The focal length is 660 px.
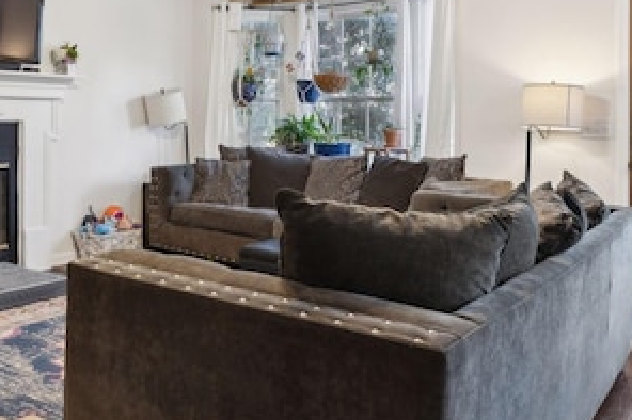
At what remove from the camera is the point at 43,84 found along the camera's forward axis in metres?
4.52

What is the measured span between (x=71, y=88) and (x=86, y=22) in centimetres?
55

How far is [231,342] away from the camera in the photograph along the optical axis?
1.44m

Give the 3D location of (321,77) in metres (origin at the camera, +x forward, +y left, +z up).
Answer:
(5.53, -0.03, 1.11)

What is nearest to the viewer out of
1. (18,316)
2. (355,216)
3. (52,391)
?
(355,216)

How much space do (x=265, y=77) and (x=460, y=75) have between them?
189cm

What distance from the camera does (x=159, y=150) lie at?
5798 millimetres

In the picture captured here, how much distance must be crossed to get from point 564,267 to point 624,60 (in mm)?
2872

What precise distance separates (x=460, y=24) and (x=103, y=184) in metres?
3.01

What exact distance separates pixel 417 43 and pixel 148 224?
8.44ft

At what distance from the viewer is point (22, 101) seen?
4418 mm

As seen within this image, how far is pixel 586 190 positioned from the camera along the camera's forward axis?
2.87m

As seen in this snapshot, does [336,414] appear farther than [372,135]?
No

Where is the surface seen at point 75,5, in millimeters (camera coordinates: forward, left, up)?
(4831, 1866, 1598)

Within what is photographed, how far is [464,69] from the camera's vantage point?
16.2 feet

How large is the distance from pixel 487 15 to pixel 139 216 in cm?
317

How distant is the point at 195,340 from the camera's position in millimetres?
1483

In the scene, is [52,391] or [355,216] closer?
[355,216]

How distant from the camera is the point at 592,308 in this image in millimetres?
2352

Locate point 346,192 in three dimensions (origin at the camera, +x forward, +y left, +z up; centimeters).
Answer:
(465, -19, 13)

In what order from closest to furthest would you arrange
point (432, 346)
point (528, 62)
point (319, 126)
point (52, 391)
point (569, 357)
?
point (432, 346), point (569, 357), point (52, 391), point (528, 62), point (319, 126)

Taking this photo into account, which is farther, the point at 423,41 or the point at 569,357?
the point at 423,41

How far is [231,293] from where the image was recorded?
1.49m
